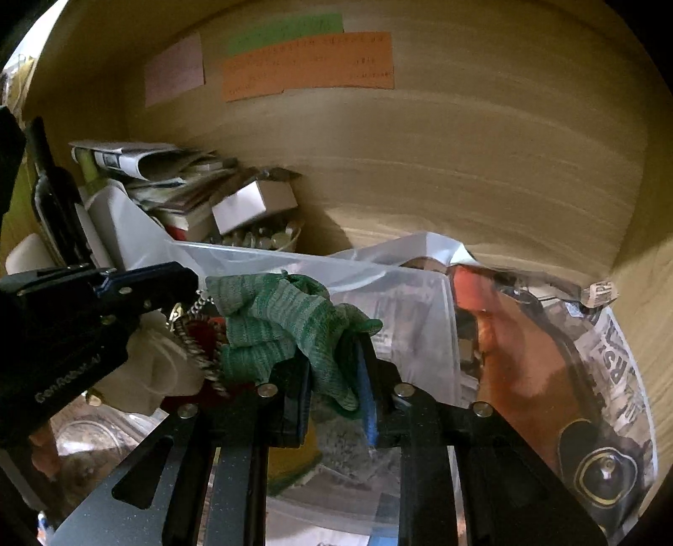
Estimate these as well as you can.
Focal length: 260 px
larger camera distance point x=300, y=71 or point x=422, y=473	Point x=300, y=71
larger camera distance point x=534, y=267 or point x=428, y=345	Point x=534, y=267
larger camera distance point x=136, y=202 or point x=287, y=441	Point x=136, y=202
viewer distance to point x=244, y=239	27.2 cm
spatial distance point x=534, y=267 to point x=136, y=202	47.2 cm
